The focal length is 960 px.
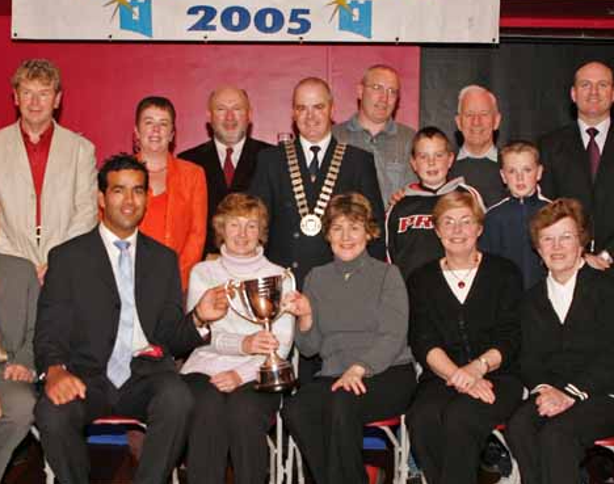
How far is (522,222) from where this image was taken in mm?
4258

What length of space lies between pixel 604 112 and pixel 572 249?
1164 millimetres

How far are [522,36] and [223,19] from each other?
7.17ft

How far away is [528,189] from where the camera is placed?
4223 mm

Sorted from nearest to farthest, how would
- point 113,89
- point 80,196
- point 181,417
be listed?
1. point 181,417
2. point 80,196
3. point 113,89

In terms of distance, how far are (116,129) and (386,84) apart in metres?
2.68

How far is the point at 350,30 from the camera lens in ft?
20.5

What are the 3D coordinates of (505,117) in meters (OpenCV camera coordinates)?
(1.42, -0.89, 7.00)

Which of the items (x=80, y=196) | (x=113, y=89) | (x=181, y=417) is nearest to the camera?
(x=181, y=417)

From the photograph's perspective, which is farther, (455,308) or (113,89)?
(113,89)

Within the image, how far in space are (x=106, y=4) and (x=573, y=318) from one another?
376cm

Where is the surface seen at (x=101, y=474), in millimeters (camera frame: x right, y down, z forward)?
(-1005, 1137, 4641)

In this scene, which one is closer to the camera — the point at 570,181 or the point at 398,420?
the point at 398,420

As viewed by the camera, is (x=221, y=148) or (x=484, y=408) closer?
(x=484, y=408)

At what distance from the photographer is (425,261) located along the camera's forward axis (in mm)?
4259

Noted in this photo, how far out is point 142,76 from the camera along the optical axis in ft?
22.1

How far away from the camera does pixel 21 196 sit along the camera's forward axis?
4.31 m

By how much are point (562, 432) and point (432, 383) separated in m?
0.59

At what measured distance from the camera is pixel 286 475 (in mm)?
3894

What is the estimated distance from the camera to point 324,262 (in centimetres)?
441

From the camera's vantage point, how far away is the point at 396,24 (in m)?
6.25

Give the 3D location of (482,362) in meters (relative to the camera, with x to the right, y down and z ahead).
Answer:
(0.69, 0.47, 3.81)

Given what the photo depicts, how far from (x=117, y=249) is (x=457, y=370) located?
57.1 inches
